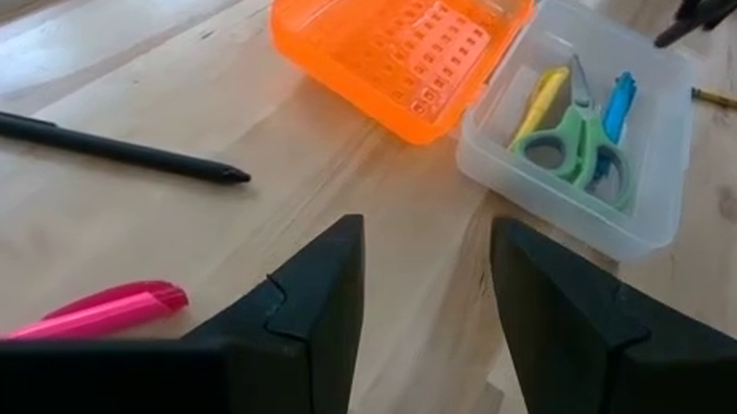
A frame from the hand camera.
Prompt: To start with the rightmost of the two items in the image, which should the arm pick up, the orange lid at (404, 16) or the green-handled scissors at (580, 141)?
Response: the green-handled scissors

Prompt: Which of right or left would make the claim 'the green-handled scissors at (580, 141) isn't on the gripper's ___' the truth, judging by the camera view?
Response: left

